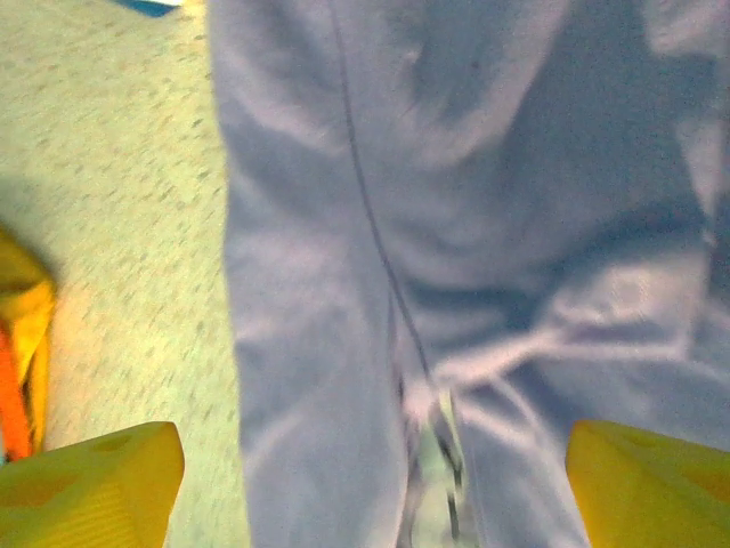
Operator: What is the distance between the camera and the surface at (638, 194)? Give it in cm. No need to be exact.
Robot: 14 cm
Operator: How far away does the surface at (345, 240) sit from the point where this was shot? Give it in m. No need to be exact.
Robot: 0.18 m
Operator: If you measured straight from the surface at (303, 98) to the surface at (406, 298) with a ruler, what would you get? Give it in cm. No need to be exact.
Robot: 10 cm
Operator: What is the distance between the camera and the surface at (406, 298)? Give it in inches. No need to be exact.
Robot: 7 in
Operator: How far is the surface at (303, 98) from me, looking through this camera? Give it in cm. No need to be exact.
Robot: 19 cm
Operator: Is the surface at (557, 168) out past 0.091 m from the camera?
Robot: Yep
